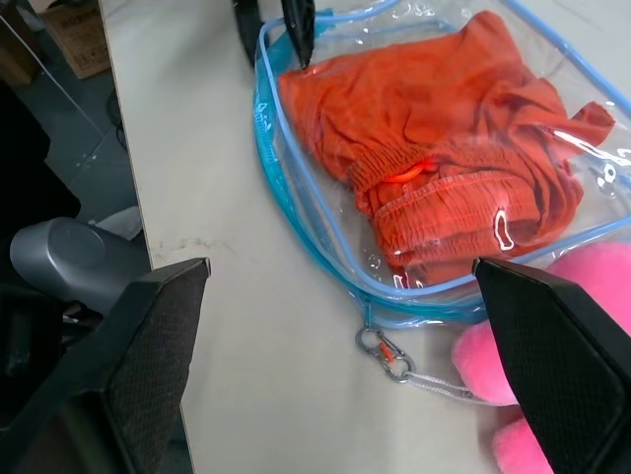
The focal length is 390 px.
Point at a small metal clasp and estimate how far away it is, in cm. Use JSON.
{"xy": [386, 353], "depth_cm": 19.4}
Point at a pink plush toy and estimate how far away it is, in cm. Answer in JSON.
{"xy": [598, 267], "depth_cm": 14.9}
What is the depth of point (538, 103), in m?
0.23
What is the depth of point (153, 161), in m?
0.28
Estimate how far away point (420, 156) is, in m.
0.21
